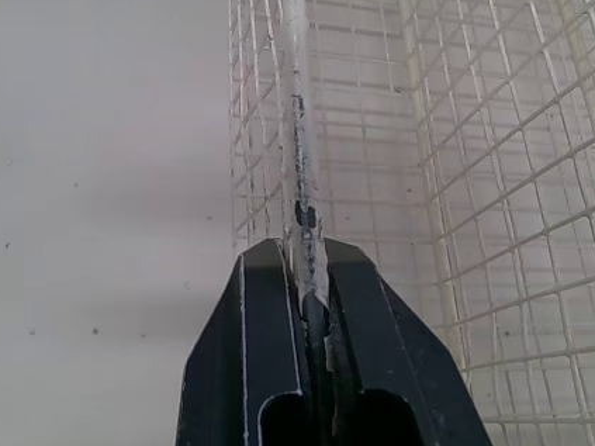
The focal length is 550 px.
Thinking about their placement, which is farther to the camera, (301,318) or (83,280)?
(83,280)

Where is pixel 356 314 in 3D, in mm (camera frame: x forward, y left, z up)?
(70, -7, -11)

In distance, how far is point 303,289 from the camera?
0.243ft

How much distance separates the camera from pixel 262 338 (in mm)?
67

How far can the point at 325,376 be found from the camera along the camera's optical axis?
0.070 metres

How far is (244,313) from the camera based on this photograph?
0.071 metres

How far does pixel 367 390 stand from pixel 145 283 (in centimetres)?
12.7

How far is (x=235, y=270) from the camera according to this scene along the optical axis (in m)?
0.079

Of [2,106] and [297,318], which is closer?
[297,318]

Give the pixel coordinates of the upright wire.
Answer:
(298, 176)

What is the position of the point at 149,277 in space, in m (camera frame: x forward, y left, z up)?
(0.176, 0.048, -0.018)

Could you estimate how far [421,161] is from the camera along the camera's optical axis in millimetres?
226

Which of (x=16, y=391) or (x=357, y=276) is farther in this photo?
(x=16, y=391)

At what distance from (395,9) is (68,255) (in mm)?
175

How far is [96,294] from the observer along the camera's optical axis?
0.555 feet

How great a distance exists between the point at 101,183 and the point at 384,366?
14.2cm

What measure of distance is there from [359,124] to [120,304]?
0.383 feet

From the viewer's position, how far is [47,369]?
158mm
